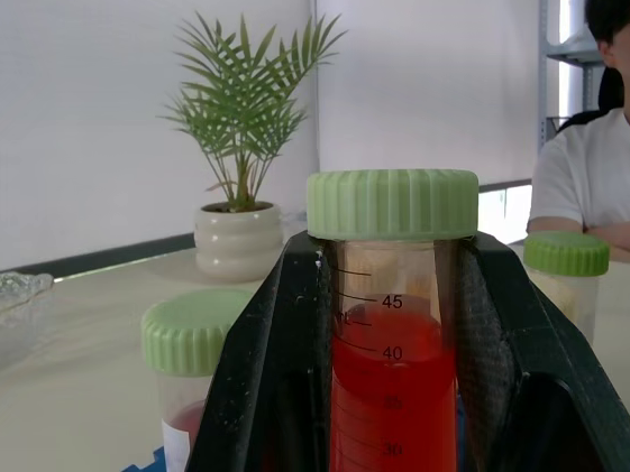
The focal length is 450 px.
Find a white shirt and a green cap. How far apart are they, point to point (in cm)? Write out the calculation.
White shirt: pixel (602, 175), depth ≈ 83.0 cm
Green cap: pixel (367, 203), depth ≈ 7.5 cm
Offset in the image plane ≈ 48.8 cm
Depth offset = 83.0 − 7.5 = 75.5 cm
Straight-line distance = √(offset in the image plane² + depth offset²) = √(48.8² + 75.5²) = 89.9 cm
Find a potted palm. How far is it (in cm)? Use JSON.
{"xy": [237, 107], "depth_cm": 45.7}
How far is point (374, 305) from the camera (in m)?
0.08
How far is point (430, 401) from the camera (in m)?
0.09
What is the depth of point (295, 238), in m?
0.09
